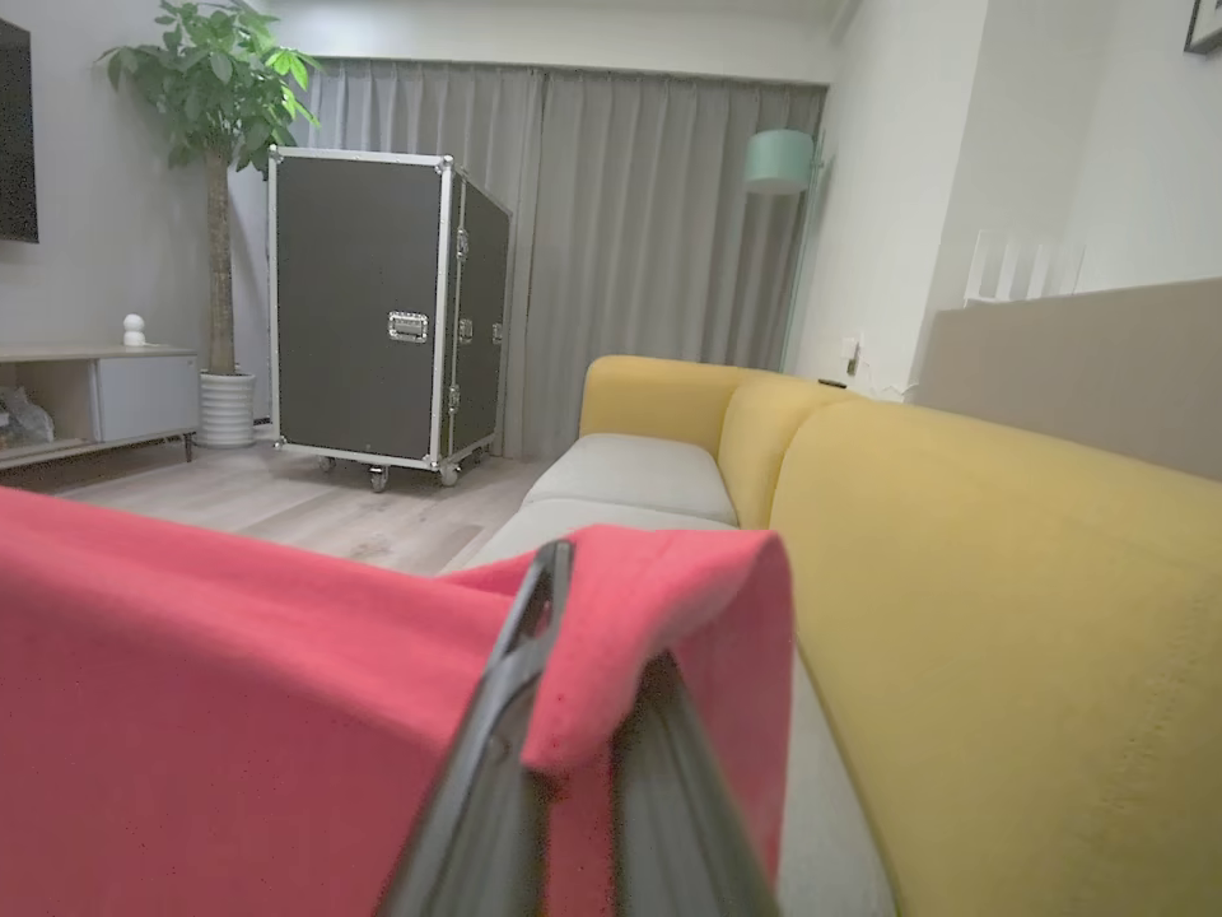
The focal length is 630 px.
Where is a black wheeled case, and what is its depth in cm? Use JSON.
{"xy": [390, 233], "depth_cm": 235.8}
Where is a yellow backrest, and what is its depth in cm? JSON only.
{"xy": [1091, 622], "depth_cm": 40.0}
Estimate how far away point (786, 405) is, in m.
1.539
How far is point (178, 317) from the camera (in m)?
2.990
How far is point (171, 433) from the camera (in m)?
2.608
